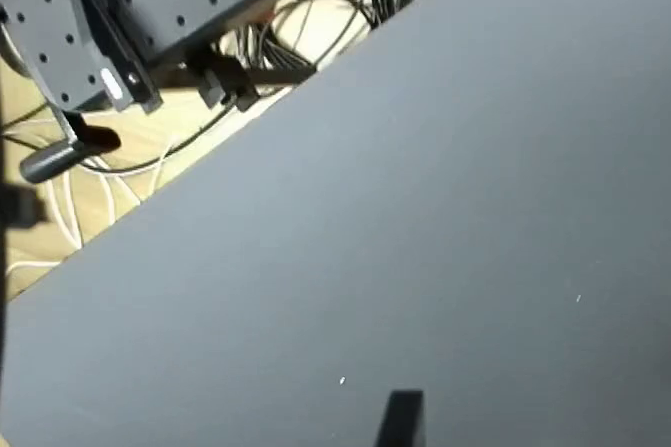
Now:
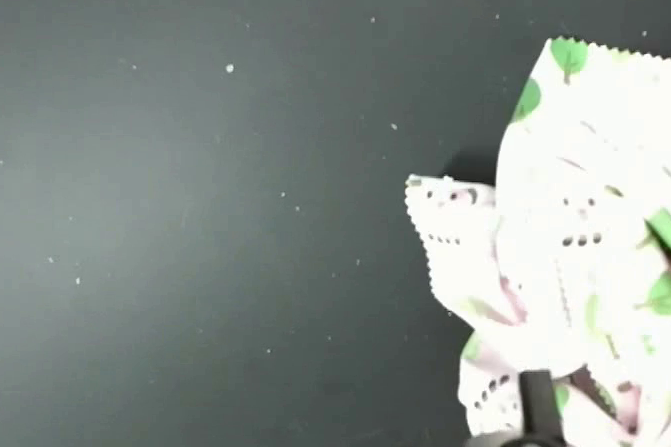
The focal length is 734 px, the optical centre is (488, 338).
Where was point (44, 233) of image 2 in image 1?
[573, 261]
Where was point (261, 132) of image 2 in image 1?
out of view
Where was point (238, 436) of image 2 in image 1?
[634, 413]
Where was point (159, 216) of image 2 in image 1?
[658, 270]
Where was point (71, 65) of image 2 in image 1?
[651, 176]
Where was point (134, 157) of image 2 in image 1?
[661, 234]
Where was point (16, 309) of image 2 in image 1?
[523, 300]
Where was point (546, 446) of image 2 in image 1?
on the gripper
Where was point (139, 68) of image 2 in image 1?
out of view
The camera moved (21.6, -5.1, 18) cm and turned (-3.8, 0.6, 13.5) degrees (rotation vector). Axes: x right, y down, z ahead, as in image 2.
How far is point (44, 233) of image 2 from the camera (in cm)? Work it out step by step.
Match in image 1: (573, 261)
Lens distortion: small
Corrected for the turn = (573, 261) rotated by (3.8, -0.6, -13.5) degrees = (540, 195)
Disparity in x = 540 - 44 = 496 px
Pixels from centre = 540 - 488 = 52 px
Depth = (focal length * move right - pixels from centre * move ahead) / disparity = (734 * 21.6 - 52 * 18) / 496 = (15854.4 - 936) / 496 = 14918.4 / 496 = 30.1 cm
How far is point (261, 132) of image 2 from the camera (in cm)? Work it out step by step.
Match in image 1: out of view, so can't triangulate
Estimated depth ≈ 26.3 cm
